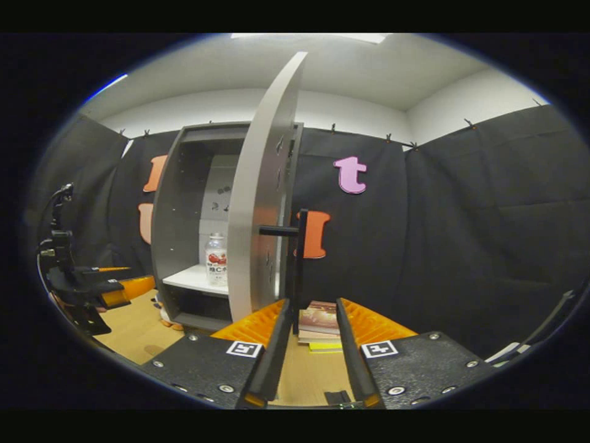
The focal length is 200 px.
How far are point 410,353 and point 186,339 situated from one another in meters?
0.100

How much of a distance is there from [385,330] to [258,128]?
0.147 m

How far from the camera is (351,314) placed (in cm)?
10.8

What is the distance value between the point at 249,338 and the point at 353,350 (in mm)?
51

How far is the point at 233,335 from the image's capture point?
0.266 feet

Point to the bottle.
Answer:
[216,260]

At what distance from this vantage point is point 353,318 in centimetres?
10.2

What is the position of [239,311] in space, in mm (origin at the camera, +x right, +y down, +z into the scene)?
(-35, 61, 104)

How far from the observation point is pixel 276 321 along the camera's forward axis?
10.0 centimetres

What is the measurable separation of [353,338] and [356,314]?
29 mm

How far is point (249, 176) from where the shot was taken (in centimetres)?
10.1

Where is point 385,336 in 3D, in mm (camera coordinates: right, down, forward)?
(44, 67, 75)

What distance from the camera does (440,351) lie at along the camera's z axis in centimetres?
4.5

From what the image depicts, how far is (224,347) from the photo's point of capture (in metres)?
0.065

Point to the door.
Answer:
[260,203]

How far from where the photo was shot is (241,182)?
101mm
